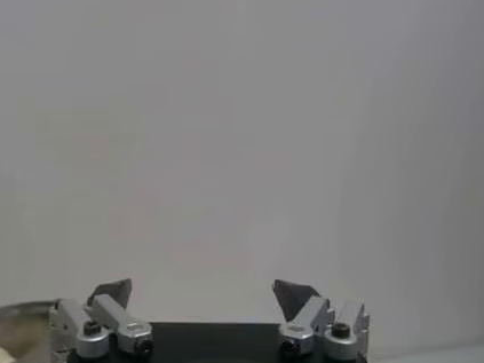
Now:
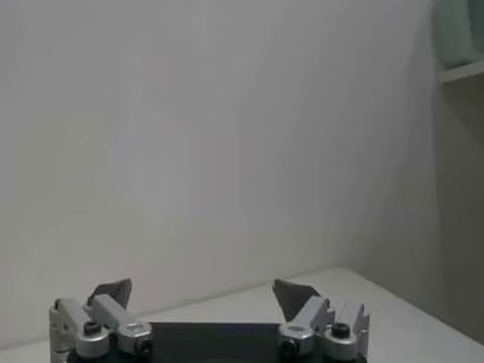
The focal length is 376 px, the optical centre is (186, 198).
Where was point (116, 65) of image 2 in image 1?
[234, 117]
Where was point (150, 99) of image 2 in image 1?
[269, 149]
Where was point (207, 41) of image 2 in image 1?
[332, 86]
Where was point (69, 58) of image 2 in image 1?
[187, 112]
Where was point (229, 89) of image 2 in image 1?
[357, 136]
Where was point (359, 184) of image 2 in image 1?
out of view
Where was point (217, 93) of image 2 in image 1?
[344, 140]
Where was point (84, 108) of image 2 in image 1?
[201, 160]
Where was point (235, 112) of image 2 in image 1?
[364, 161]
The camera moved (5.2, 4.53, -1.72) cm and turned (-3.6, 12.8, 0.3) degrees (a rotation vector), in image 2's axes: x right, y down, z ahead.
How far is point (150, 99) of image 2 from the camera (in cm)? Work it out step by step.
In image 1: (269, 149)
Lens distortion: small
Without the rotation = (269, 149) rotated by (3.6, -12.8, -0.3) degrees = (184, 126)
Parallax in x = 184 - 150 = 34 px
Pixels from centre = 184 - 186 = -2 px
Depth = (focal length · move right - pixels from centre · move ahead) / parallax = (376 · 5.2 - (-2) · (-1.72)) / 34 = (1955.2 - 3.44) / 34 = 1951.76 / 34 = 57.4 cm
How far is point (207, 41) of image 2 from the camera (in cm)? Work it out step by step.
In image 1: (332, 86)
Lens distortion: small
Without the rotation = (332, 86) rotated by (3.6, -12.8, -0.3) degrees = (243, 67)
Parallax in x = 243 - 207 = 36 px
Pixels from centre = 243 - 186 = 57 px
Depth = (focal length · move right - pixels from centre · move ahead) / parallax = (376 · 5.2 - 57 · (-1.72)) / 36 = (1955.2 - (-98.04)) / 36 = 2053.24 / 36 = 57.0 cm
